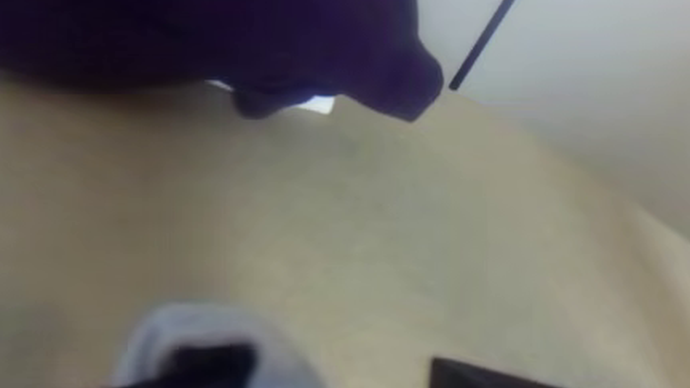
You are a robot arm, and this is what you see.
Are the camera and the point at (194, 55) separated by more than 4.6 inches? Yep
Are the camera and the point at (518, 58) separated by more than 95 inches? Nope
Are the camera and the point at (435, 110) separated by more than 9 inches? Yep
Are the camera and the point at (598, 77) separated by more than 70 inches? Nope
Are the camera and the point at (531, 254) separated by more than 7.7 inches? Yep
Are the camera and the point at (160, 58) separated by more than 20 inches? Nope
